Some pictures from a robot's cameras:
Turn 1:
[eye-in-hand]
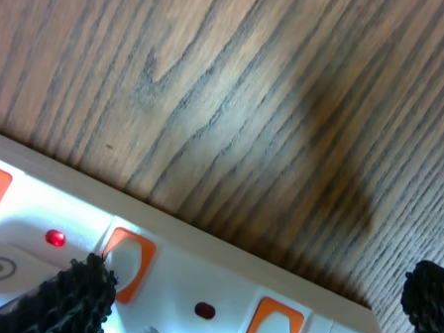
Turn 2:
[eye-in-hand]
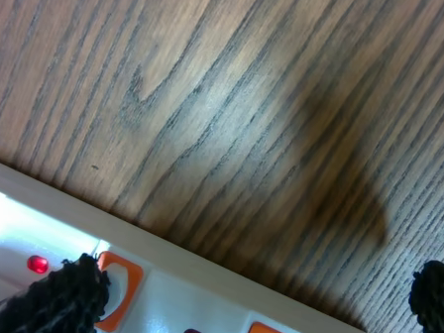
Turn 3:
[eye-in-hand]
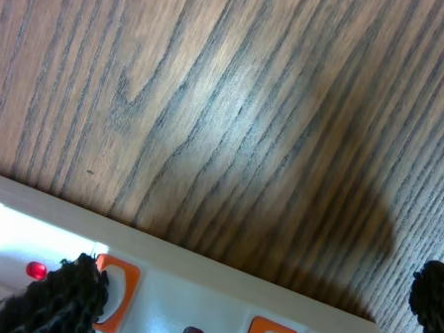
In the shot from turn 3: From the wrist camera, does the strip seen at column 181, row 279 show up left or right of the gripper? left
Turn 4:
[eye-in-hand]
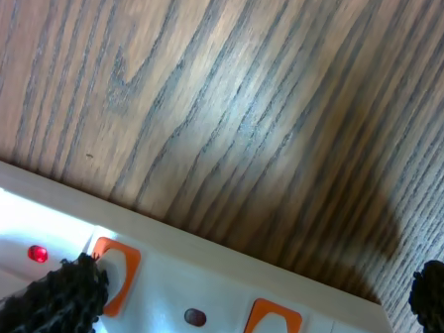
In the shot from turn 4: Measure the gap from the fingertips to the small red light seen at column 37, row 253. 7.3 cm
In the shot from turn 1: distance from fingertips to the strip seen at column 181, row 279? 3.0 cm
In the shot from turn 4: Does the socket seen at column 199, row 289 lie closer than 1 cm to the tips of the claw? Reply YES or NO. NO
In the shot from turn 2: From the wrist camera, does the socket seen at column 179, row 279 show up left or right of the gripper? left
